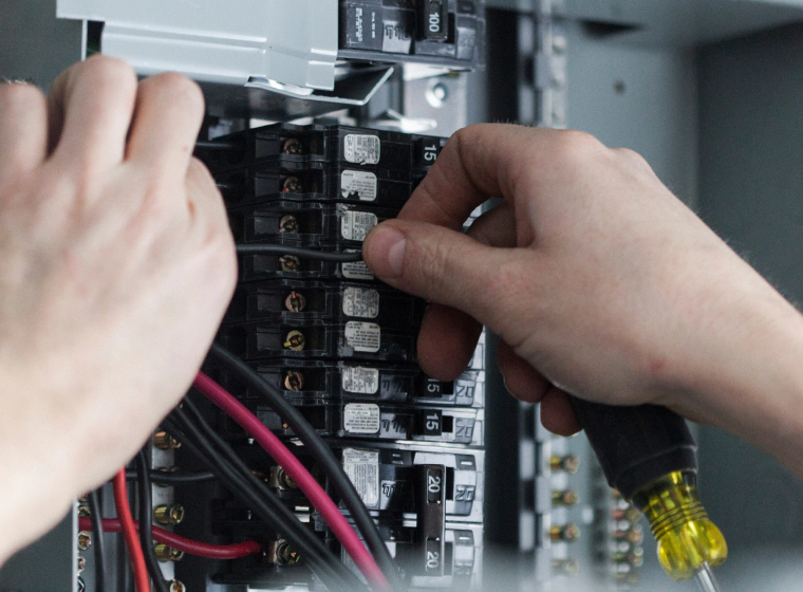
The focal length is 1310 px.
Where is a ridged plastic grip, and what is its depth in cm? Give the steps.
Location: (636, 443)
Edge pixels: (577, 418), (696, 464)
Apparent size = √((696 − 577)² + (464 − 418)²) = 128 px
Physical size ≈ 4.5 cm
Distance from the camera = focal length × physical size ÷ apparent size = 1310 × 4.5 ÷ 128 = 46.1 cm
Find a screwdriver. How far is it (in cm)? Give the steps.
Location: (657, 481)
Edge pixels: (611, 405), (716, 591)
Apparent size = √((716 − 611)² + (591 − 405)²) = 214 px
Physical size ≈ 7.4 cm
Distance from the camera = focal length × physical size ÷ apparent size = 1310 × 7.4 ÷ 214 = 45.3 cm
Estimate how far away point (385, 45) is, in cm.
50.7
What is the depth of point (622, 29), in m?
0.66
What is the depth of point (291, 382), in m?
0.50
